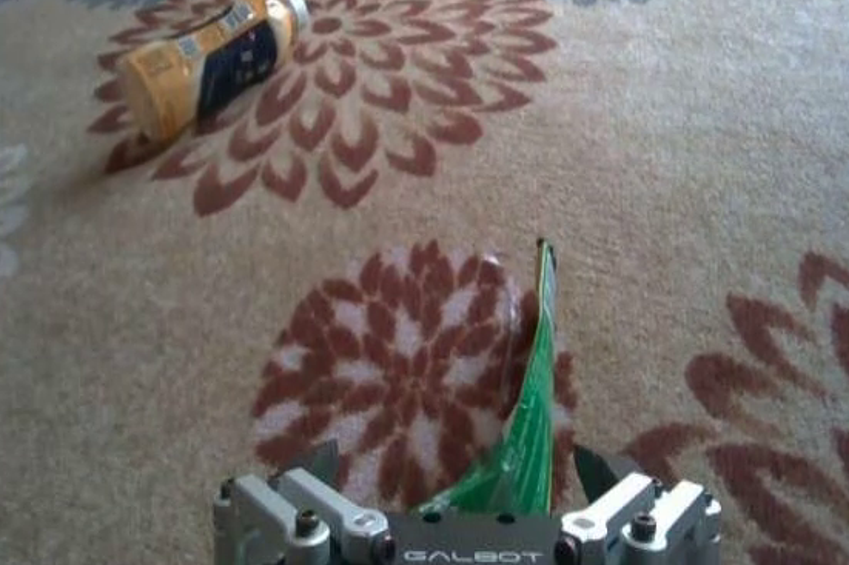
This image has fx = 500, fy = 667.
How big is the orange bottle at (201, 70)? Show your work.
Physical size ≈ 21.4 cm
Edges: (130, 106), (309, 17)
Size in the image = √((309 - 130)² + (106 - 17)²) = 200 px
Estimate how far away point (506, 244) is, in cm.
40.2
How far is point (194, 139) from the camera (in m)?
0.510
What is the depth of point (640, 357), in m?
0.336
